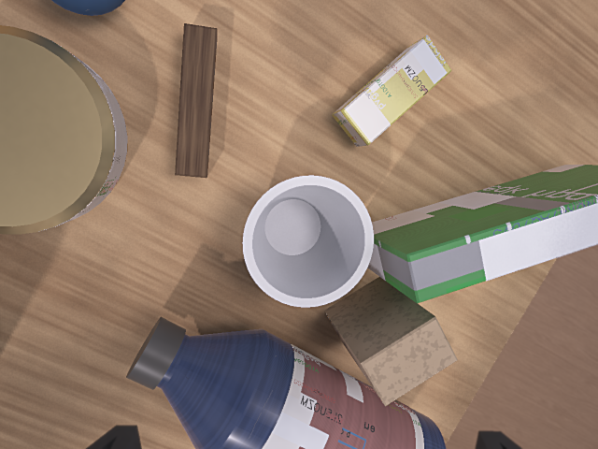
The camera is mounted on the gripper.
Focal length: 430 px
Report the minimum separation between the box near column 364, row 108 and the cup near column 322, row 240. Around 3.2 cm
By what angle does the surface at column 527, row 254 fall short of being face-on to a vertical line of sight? Around 0 deg
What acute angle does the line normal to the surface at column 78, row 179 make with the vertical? Around 0 deg
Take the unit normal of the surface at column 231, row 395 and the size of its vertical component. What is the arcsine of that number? Around 54 deg
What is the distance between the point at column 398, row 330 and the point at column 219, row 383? Around 8.1 cm
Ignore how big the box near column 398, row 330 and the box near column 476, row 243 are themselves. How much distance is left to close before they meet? Around 1.1 cm
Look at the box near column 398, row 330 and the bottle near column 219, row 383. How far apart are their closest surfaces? Around 0.7 cm
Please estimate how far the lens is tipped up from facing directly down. Around 13 deg
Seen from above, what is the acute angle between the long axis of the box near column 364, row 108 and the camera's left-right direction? Around 41 deg
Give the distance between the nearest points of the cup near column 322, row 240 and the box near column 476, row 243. Around 0.5 cm
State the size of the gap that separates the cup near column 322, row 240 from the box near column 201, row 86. Around 2.9 cm
